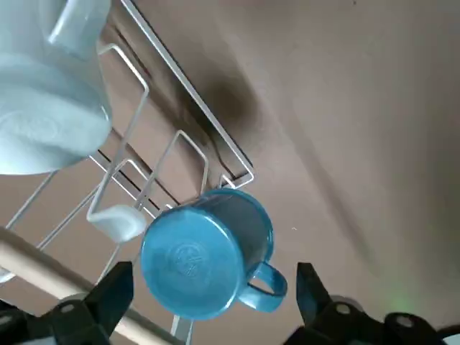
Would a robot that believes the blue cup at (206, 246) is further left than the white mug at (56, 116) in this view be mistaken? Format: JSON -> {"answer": "yes"}
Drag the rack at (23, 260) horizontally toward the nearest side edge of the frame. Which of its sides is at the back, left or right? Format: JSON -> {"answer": "right"}
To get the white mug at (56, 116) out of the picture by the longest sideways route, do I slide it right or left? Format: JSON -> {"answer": "right"}
